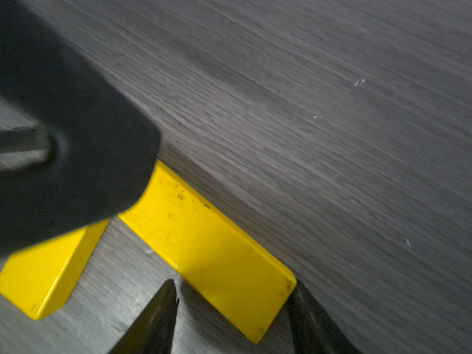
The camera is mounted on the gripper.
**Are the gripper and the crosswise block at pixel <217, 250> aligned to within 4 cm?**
Yes.

